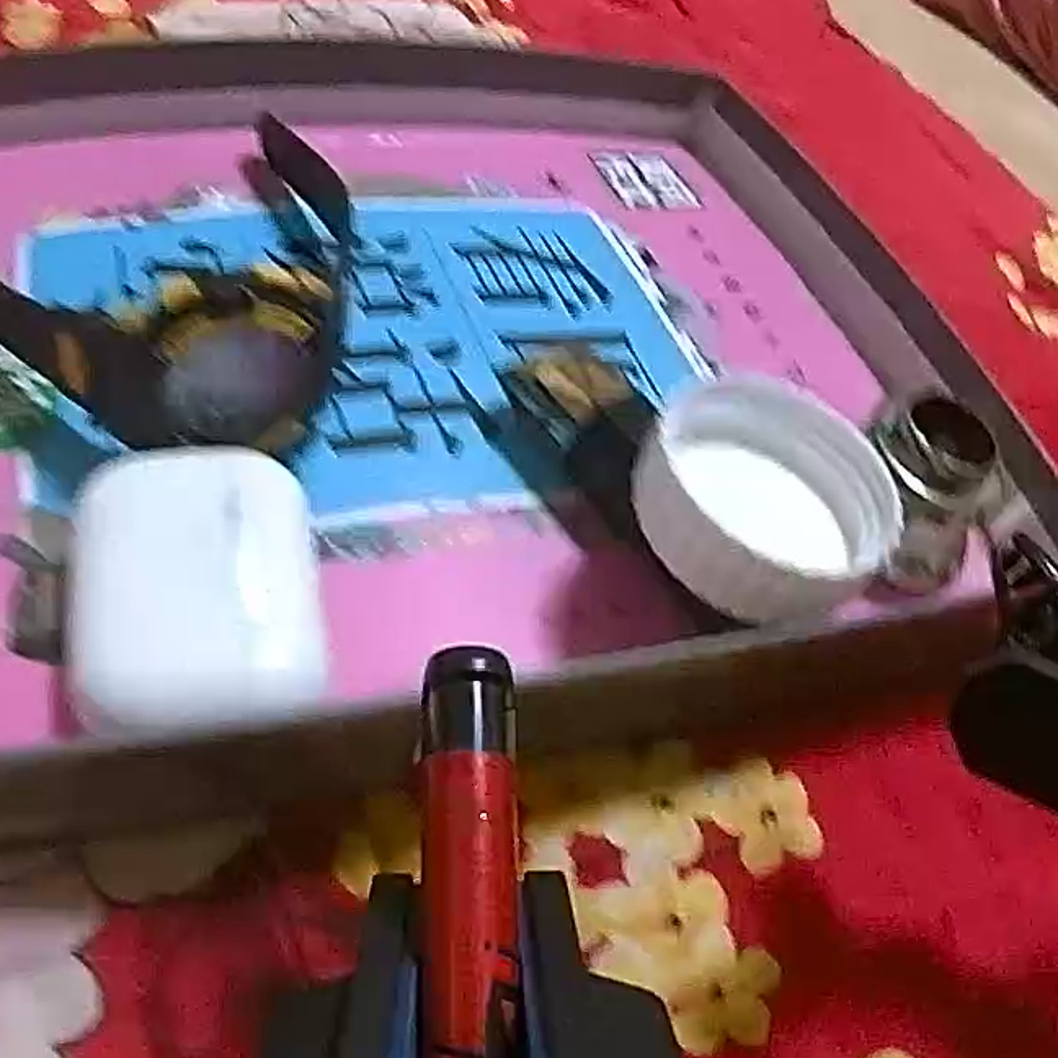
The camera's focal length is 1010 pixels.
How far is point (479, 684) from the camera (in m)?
0.114
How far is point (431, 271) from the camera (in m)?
0.252
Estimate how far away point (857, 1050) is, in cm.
17.1
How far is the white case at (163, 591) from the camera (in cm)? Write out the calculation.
Real span ≈ 4.4 cm
Edge pixels: (63, 601), (320, 577)
Apparent span = √((320 − 63)² + (601 − 577)²) = 258 px
Distance from the camera = focal length × real span ÷ apparent span = 1010 × 4.4 ÷ 258 = 17.2 cm
